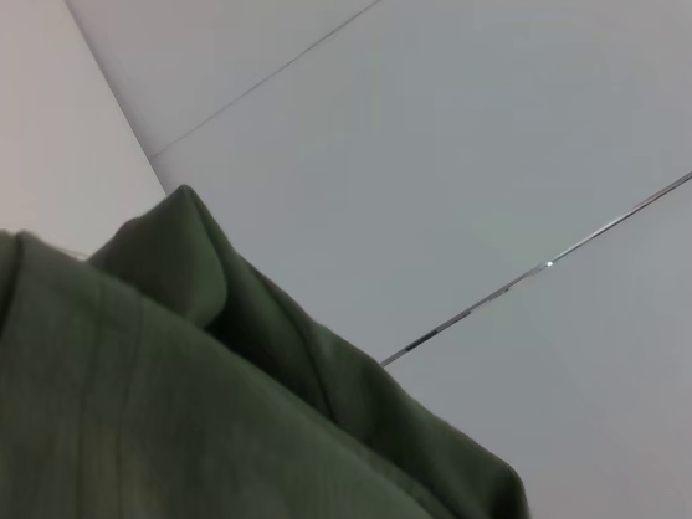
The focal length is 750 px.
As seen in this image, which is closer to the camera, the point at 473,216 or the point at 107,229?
the point at 107,229

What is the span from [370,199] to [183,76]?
290 millimetres

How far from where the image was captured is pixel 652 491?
2.471 ft

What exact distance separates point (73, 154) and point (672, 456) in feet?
2.147

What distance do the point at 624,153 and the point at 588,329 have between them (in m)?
0.189

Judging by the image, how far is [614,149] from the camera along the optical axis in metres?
0.801

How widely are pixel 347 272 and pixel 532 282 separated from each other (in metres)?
0.203

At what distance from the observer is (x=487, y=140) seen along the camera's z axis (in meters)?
0.835

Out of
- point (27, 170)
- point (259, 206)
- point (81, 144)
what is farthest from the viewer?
point (259, 206)

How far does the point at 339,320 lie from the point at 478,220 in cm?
19.0

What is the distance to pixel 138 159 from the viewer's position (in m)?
0.904

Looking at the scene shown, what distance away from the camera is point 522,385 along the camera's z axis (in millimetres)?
792

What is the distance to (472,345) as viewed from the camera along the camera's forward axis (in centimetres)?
80.9

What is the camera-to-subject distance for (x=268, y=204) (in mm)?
890

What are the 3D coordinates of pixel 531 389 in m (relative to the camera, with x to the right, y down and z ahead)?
(0.192, 0.135, 0.789)

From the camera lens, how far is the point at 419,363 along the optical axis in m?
0.820

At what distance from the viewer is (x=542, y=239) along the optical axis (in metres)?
0.805

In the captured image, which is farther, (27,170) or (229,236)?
(229,236)

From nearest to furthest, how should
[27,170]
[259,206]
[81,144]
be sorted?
[27,170] < [81,144] < [259,206]

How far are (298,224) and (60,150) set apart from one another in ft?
0.902

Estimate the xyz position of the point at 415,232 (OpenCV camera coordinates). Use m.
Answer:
(0.077, -0.030, 0.841)

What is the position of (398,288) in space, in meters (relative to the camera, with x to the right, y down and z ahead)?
(0.058, 0.032, 0.837)
